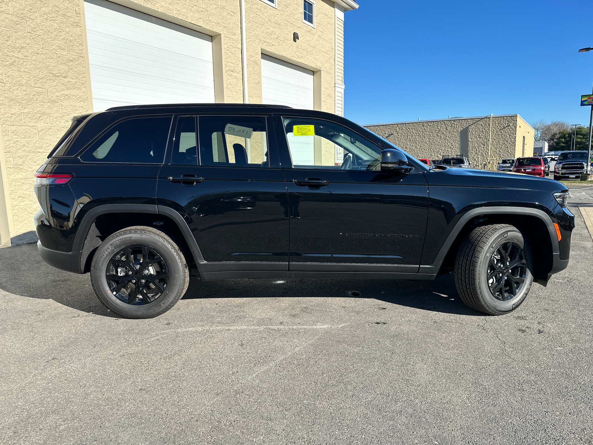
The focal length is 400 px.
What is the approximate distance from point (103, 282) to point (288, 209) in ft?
5.84

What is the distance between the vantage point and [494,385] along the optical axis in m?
2.54

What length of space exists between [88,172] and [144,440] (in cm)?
238

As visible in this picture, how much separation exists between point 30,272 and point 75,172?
259 centimetres

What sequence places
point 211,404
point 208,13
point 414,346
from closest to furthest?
1. point 211,404
2. point 414,346
3. point 208,13

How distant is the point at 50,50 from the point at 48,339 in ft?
19.3

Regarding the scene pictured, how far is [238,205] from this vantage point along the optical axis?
11.4ft

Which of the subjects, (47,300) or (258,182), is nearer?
(258,182)

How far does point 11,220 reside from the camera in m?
6.77

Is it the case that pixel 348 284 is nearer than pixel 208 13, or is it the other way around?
pixel 348 284

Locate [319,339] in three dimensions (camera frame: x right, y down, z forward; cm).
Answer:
(18, 94, 320)

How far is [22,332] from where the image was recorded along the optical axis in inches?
134

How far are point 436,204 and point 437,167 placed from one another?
1.92ft

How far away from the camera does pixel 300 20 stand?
41.0ft

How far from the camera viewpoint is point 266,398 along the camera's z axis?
95.3 inches

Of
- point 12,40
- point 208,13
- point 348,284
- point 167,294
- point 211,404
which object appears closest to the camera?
point 211,404

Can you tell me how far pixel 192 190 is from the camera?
11.4 feet

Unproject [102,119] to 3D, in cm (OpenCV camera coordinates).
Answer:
(-179, -95, 365)

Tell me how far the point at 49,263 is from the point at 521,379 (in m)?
3.99

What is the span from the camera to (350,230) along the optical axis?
3.50 meters

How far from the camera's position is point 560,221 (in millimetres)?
3570

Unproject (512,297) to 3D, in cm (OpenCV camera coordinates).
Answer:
(201, 69, 367)

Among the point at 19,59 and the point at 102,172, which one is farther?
the point at 19,59
